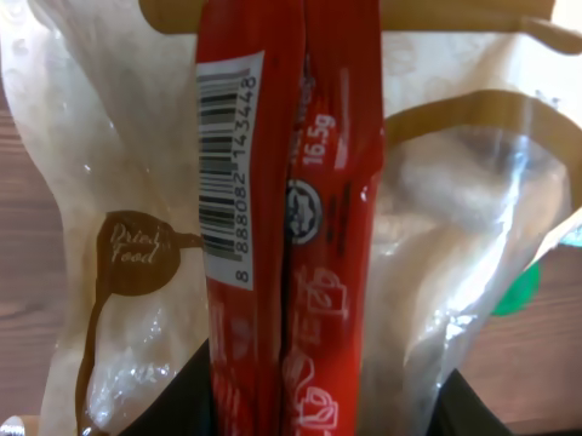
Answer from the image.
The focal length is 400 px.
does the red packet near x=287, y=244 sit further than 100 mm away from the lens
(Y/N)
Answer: N
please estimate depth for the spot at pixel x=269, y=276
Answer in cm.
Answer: Maybe 6.2 cm.
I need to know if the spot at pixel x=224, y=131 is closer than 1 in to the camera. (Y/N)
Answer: N
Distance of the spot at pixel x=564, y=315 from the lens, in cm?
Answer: It's about 44.6 cm away.
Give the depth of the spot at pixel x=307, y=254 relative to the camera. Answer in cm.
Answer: It's roughly 6.2 cm from the lens.
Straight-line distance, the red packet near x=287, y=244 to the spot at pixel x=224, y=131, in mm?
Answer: They're about 20 mm apart.
